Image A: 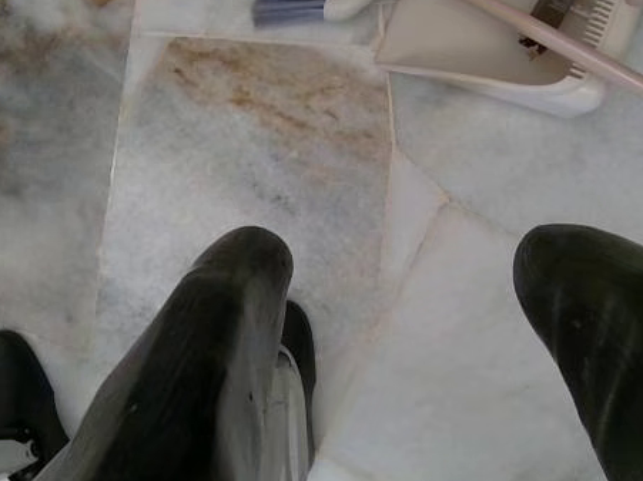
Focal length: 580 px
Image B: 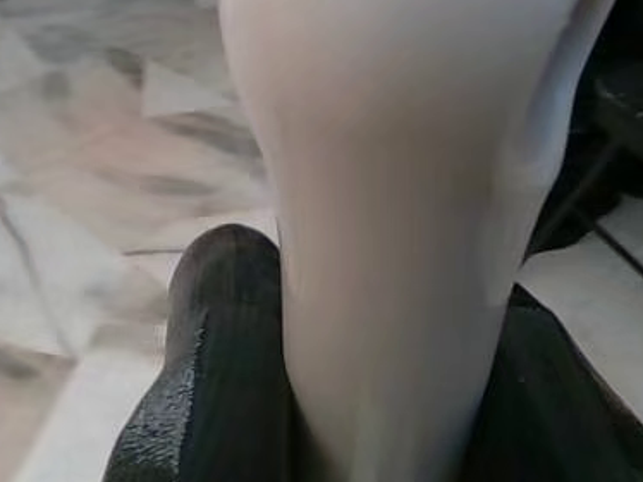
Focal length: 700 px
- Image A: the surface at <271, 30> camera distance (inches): 26.5
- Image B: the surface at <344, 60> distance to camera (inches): 2.4
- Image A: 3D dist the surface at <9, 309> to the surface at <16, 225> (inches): 3.9
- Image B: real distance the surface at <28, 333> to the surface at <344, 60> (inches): 43.9
